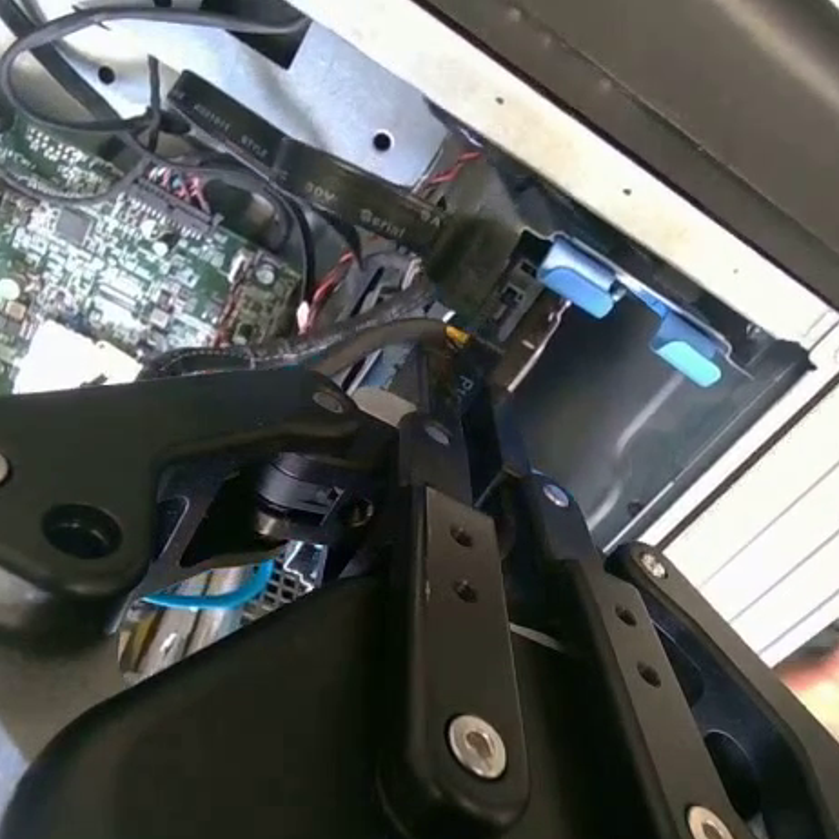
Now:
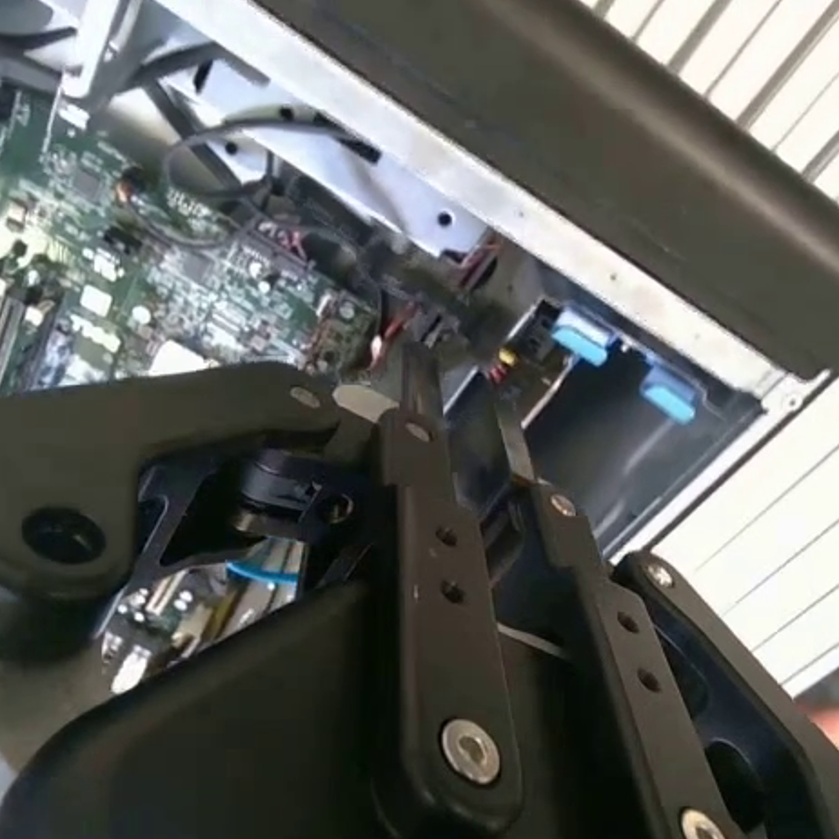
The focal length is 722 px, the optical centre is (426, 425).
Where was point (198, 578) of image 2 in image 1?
hidden
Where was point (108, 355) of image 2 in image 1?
out of view
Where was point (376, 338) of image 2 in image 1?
[303, 305]
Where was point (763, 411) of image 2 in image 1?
[811, 366]
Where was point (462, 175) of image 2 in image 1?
[413, 43]
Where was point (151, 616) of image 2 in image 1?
hidden
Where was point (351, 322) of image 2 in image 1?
[271, 288]
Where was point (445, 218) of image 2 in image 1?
[383, 141]
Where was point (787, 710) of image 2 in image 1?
on the gripper
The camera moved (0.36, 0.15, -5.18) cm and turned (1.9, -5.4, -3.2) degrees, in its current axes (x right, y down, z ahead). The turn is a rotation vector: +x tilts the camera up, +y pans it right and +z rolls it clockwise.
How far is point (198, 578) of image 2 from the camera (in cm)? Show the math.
Match in image 1: hidden, so can't triangulate
Depth ≈ 43.9 cm
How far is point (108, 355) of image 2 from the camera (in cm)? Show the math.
Match in image 1: out of view, so can't triangulate
Depth ≈ 37.2 cm
